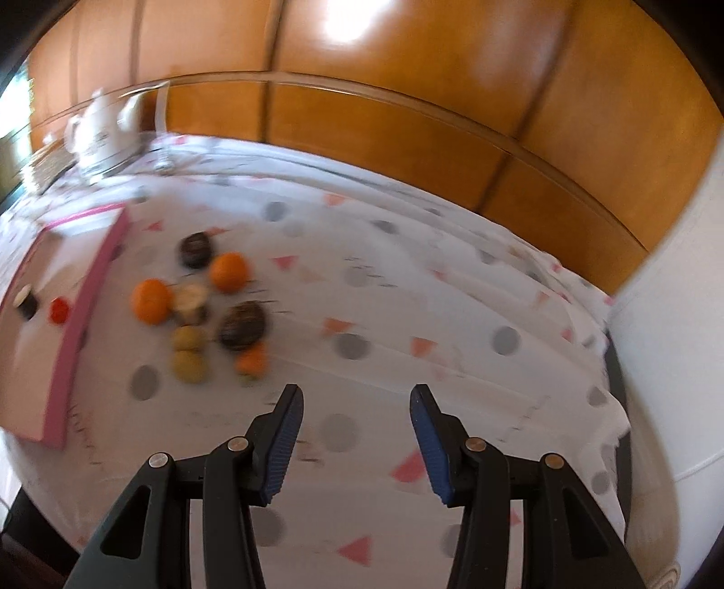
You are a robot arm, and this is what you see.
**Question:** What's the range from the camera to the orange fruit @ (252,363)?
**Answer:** Close to 0.199 metres.

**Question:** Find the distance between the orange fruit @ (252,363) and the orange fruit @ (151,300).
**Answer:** The distance is about 0.107 metres.

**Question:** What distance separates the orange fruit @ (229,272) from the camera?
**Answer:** 0.228 metres or so.

